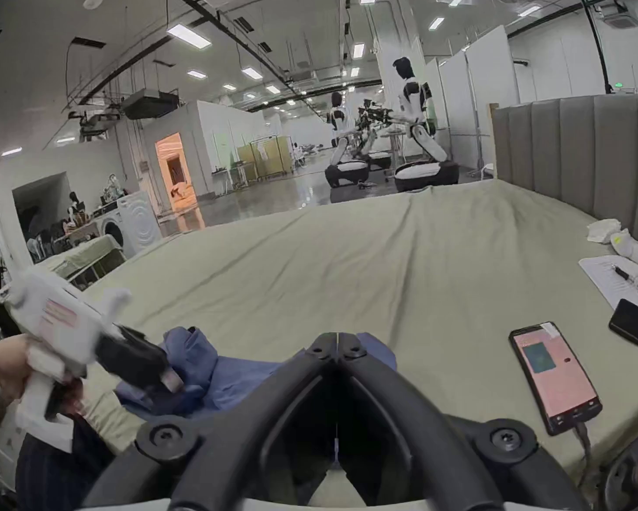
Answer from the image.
Query: Depth estimate for the spot at x=381, y=297, please. In centimeters, please. Digits only.
Result: 44
Query: Which has the larger distance to the camera, the spot at x=225, y=210 or the spot at x=513, y=99?
Result: spot at x=225, y=210
Query: Distance of the spot at x=415, y=333 from the lens, in centimeters? Digits only.
Result: 34
